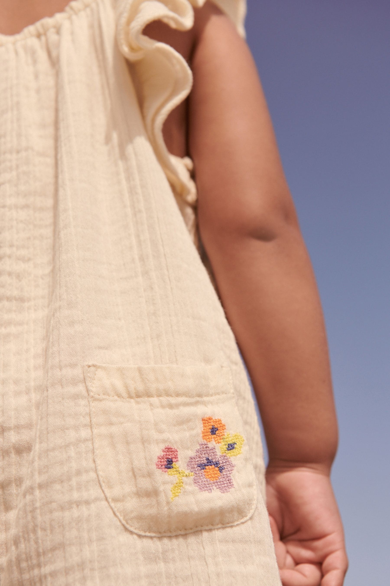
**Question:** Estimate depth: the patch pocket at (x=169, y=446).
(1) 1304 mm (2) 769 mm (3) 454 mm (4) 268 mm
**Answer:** (3)

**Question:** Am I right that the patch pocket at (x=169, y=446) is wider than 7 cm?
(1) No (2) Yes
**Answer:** (2)

